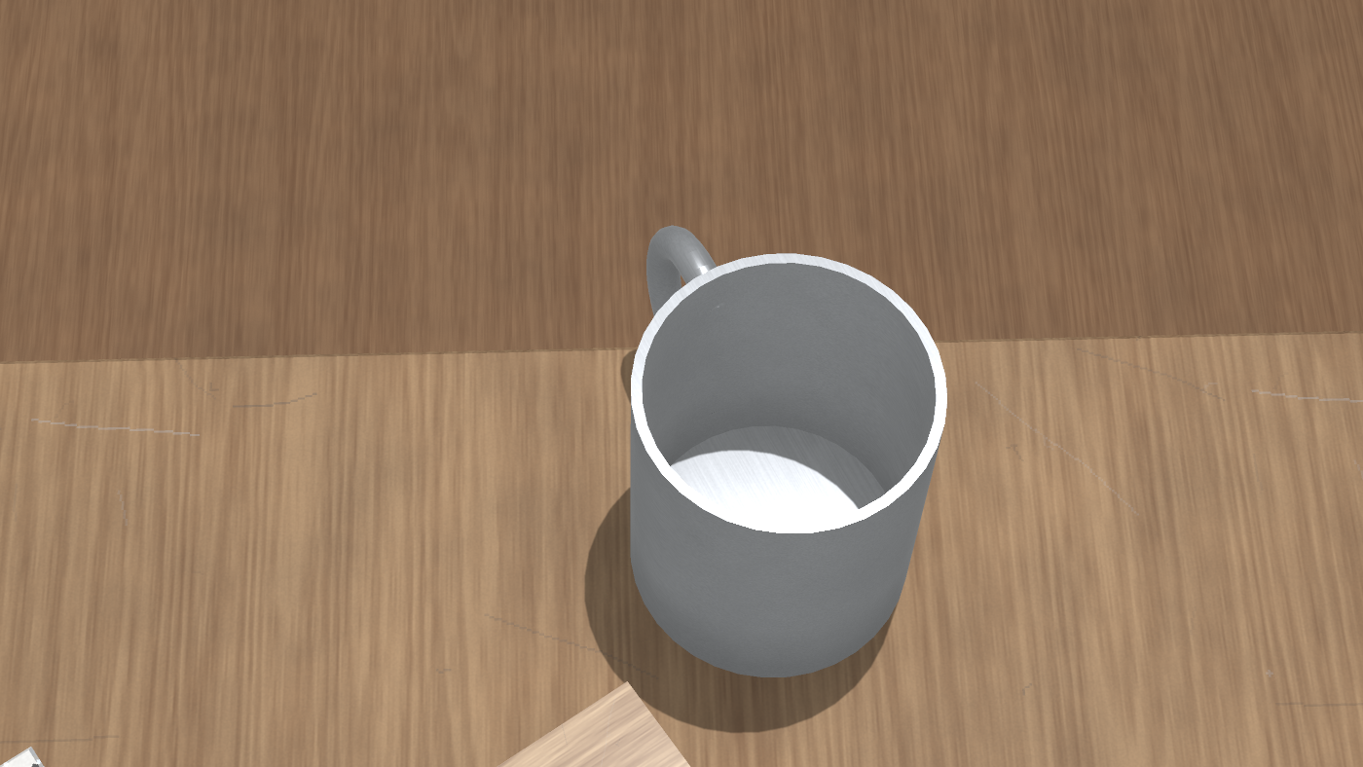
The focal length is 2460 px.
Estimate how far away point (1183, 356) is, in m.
0.777
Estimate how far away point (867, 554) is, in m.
0.660
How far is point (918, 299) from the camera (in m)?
1.706
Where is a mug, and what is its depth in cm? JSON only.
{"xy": [778, 441], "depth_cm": 75.6}
